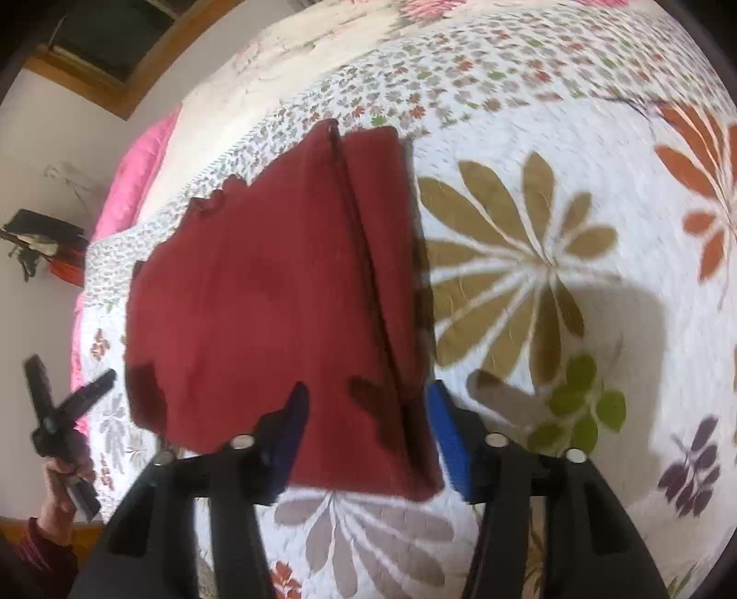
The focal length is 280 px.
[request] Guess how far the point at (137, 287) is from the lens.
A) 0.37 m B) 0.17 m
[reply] A
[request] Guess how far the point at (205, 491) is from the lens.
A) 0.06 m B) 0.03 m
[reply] A
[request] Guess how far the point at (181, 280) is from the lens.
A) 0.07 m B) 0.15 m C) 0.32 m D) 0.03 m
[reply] C
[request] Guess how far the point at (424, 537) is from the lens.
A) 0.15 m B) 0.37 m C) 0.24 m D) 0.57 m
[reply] A
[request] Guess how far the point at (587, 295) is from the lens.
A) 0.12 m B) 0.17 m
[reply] A
